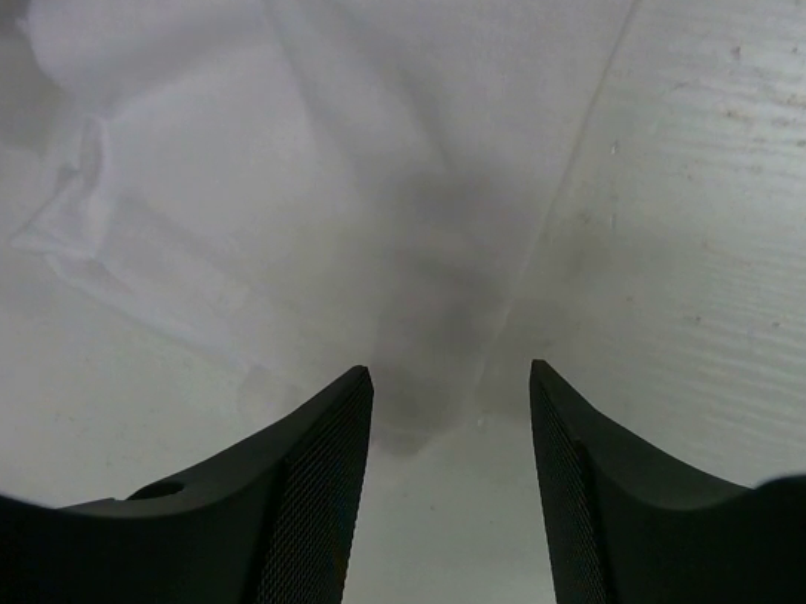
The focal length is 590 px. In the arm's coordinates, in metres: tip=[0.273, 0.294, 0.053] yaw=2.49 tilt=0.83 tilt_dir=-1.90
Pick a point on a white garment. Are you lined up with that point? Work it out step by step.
White garment: pixel (328, 125)
Spot straight below the gripper: (487, 353)
Offset right in the picture ≈ -0.048 m
Offset up in the picture ≈ 0.071 m
Picture right, in the arm's axes = (cos(yaw), sin(yaw)) = (cos(2.49), sin(2.49)) = (-0.795, 0.606)
Picture up, in the arm's axes = (-sin(yaw), cos(yaw)) = (-0.606, -0.795)
Move = offset right × picture right + offset up × picture up = -0.048 × (-0.795, 0.606) + 0.071 × (-0.606, -0.795) = (-0.005, -0.086) m
New position = tip + move = (0.273, 0.294) + (-0.005, -0.086) = (0.268, 0.208) m
Distance to move = √((-0.005)² + (-0.086)²) = 0.086 m
Lined up (within 0.02 m)? 0.086 ≥ 0.02, so no
